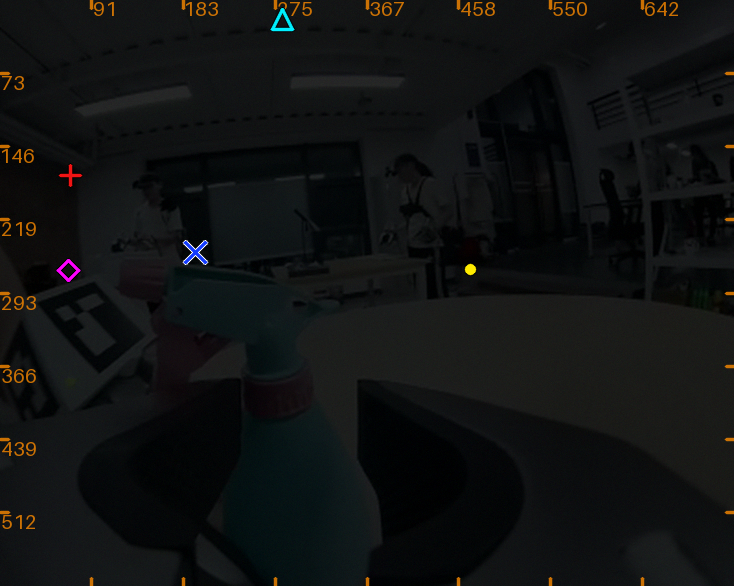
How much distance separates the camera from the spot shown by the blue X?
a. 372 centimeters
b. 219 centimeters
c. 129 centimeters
a.

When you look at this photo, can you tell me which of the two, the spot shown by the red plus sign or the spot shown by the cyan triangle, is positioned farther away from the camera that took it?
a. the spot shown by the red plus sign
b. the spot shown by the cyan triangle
a.

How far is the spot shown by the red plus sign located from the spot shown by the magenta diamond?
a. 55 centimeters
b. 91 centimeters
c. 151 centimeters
c.

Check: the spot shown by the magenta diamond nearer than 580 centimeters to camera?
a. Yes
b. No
a.

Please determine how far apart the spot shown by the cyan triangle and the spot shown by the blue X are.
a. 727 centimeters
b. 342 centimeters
b.

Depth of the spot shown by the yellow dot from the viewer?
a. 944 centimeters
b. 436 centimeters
b.

